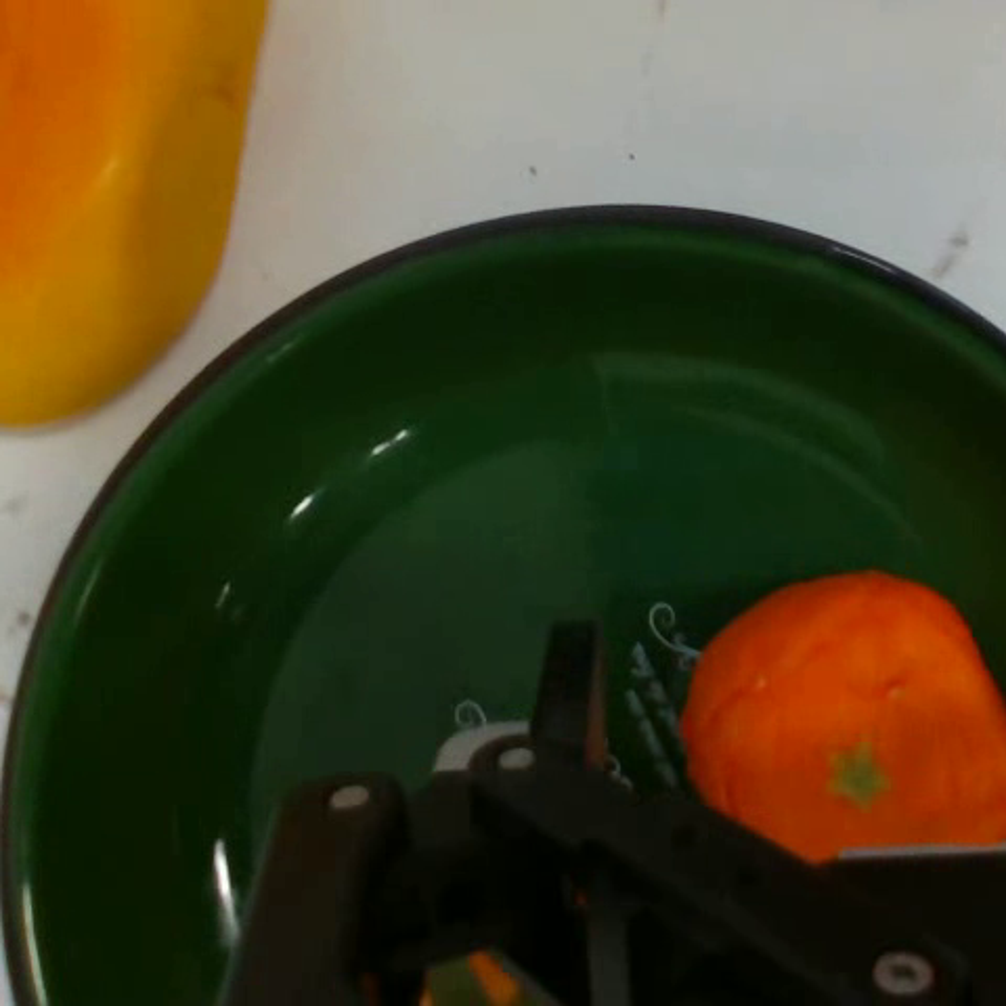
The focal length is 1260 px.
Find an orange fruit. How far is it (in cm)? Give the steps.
Location: (858, 715)
Edge pixels: (679, 733), (1003, 699)
Size in pixels = √((1003 - 679)² + (733 - 699)²) = 326 px
Actual size ≈ 5.6 cm
Distance = focal length · actual size / size in pixels = 1260 · 5.6 / 326 = 21.6 cm
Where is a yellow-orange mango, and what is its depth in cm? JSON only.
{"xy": [103, 189], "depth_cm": 22.4}
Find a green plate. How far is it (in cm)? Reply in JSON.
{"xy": [317, 441], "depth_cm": 24.5}
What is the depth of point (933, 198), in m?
0.254
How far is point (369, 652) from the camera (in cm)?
24.7
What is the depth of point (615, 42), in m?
0.262
